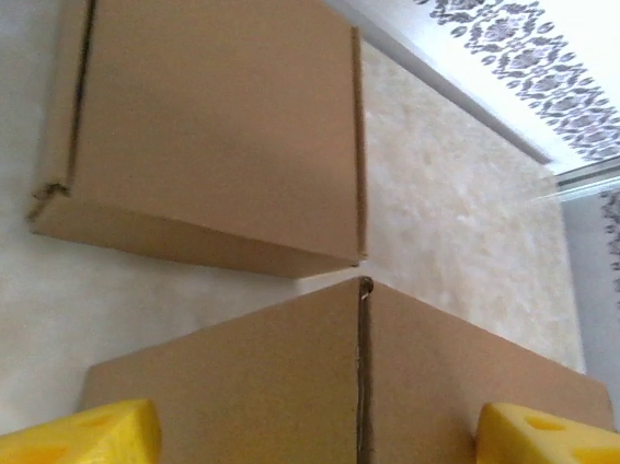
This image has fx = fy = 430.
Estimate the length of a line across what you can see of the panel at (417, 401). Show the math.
Real span: about 21.7 cm
Edges: (80, 401), (609, 401)
Span in the image = 609 - 80 = 529 px
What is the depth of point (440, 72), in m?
0.453
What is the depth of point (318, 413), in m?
0.084
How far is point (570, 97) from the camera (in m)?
0.507
